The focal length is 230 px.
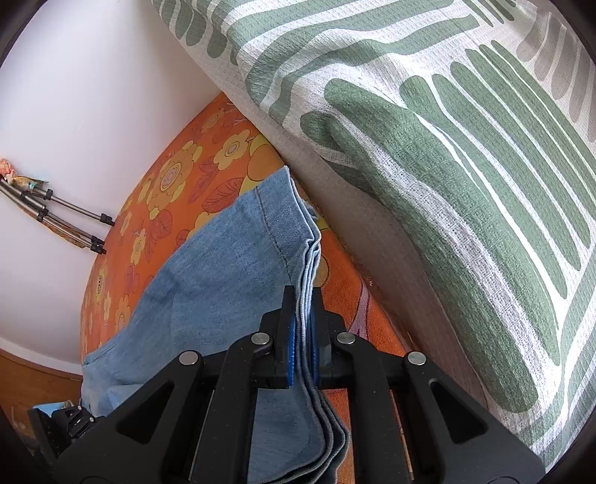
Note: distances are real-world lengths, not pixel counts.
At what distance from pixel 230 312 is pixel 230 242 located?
0.06 meters

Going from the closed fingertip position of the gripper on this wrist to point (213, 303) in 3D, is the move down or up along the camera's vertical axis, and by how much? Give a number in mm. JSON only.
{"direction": "down", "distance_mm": 21}

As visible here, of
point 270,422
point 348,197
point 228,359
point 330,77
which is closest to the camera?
point 228,359

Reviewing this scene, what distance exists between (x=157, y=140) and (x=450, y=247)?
603 mm

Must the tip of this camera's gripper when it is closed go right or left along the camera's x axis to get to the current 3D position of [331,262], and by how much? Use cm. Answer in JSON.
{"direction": "right", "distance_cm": 2.1}

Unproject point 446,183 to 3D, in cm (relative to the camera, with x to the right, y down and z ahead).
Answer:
(7.6, -2.7, 10.0)

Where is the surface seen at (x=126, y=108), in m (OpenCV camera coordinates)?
(-0.393, -0.288, 0.352)

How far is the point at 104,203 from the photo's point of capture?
1.576ft

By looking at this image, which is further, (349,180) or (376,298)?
(349,180)

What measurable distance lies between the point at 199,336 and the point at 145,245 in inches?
9.46

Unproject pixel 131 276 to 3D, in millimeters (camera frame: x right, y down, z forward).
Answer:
(-292, 72, 318)

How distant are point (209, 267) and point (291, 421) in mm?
137

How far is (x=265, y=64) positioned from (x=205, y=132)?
0.25m

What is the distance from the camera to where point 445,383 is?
0.05 metres

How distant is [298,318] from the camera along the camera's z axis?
0.10 metres

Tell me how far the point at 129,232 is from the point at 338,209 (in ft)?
1.48

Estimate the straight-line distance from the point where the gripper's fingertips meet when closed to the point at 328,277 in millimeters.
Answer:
31

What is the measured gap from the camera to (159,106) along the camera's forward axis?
39.5 cm

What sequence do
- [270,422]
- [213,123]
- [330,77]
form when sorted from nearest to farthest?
[270,422] → [330,77] → [213,123]

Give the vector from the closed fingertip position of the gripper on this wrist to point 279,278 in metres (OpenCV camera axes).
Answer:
(-0.014, -0.008, 0.018)

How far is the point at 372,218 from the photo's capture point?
7.52 inches

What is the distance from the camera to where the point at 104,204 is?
18.93 inches

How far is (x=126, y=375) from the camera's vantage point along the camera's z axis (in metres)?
0.23

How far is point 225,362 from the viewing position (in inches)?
2.46

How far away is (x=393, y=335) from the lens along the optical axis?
12.0cm

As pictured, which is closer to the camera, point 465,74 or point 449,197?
point 449,197

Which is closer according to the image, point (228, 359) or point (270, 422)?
point (228, 359)
